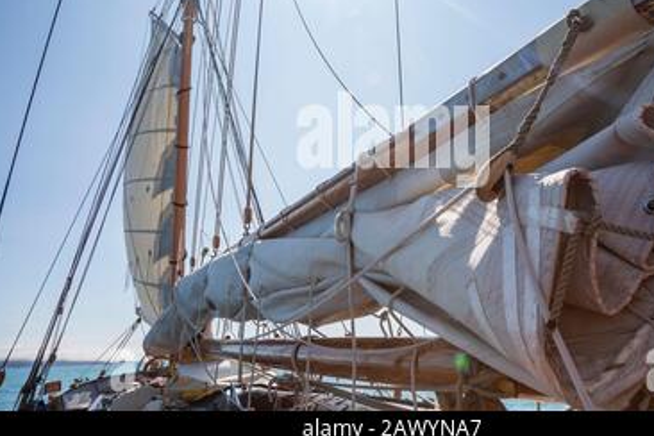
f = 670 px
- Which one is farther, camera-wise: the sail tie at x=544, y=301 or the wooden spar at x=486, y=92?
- The wooden spar
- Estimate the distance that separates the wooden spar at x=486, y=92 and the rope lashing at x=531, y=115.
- 1.24 m
